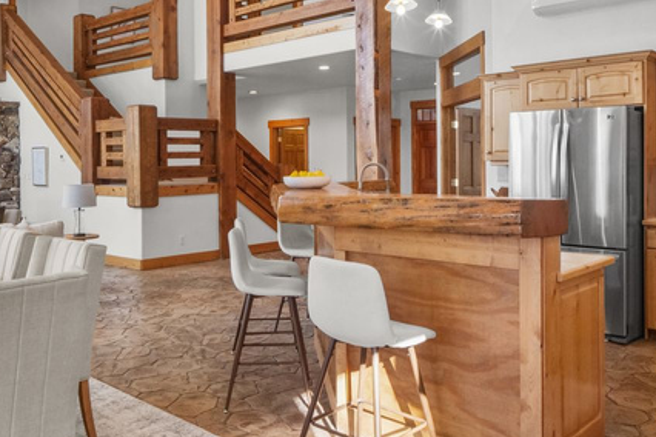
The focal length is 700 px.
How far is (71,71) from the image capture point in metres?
10.5

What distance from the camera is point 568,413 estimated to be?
9.66 feet

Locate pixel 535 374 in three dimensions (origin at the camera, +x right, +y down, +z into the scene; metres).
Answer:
(0.75, 0.57, 2.70)

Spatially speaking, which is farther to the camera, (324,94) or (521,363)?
(324,94)

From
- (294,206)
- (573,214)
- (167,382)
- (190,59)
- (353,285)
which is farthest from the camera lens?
(190,59)

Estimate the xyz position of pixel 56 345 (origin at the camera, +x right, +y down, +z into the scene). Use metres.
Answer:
(-0.88, 0.40, 2.21)

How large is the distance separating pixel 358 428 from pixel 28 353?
63.4 inches

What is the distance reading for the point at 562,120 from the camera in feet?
17.0

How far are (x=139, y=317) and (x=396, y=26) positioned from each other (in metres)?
3.61

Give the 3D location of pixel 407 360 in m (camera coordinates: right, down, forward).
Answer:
(0.33, 0.60, 3.12)

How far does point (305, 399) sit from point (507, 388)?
1348 millimetres

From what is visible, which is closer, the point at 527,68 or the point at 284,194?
the point at 284,194

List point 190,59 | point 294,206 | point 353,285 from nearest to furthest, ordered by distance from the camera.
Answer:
point 353,285 < point 294,206 < point 190,59

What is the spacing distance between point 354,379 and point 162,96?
636cm

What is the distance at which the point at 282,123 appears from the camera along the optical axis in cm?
1213

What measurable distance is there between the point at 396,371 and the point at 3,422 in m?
1.65

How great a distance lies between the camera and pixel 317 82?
10535 mm

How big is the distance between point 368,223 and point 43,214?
7863 millimetres

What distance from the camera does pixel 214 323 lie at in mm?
5519

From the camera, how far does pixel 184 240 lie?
8.52 metres

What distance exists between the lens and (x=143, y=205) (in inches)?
312

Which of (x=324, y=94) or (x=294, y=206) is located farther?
(x=324, y=94)

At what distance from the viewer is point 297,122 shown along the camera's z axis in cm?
1187
